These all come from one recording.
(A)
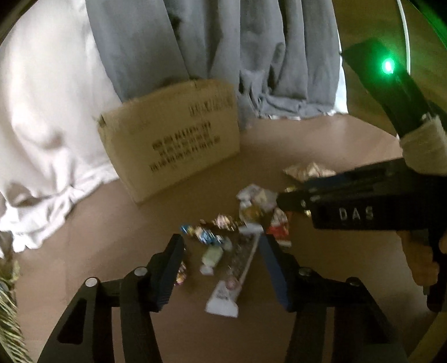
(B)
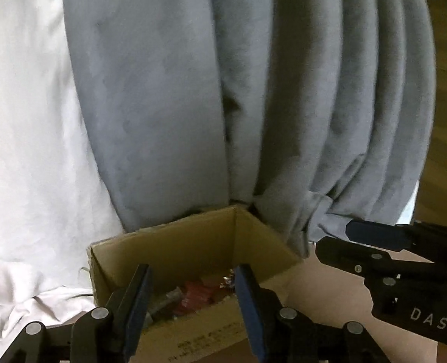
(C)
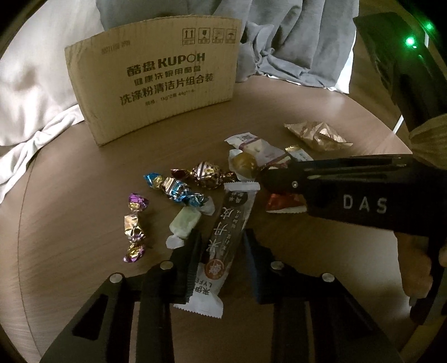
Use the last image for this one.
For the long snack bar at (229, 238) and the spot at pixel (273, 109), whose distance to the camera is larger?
The spot at pixel (273, 109) is the more distant one.
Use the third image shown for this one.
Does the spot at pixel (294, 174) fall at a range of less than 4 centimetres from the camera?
No
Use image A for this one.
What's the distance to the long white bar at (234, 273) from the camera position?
The long white bar at (234, 273) sits about 16.6 centimetres away.
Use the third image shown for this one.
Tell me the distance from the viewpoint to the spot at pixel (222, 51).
The spot at pixel (222, 51) sits about 18.1 centimetres away.
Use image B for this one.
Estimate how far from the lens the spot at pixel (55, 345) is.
That's 4.9 centimetres.
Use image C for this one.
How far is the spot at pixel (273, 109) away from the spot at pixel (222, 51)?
About 13.2 centimetres.
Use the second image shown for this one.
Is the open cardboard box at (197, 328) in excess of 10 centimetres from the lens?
Yes
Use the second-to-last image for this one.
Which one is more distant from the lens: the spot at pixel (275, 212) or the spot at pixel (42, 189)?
I'd go with the spot at pixel (275, 212).
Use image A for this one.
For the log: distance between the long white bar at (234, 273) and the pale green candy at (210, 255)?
About 3.5 centimetres.
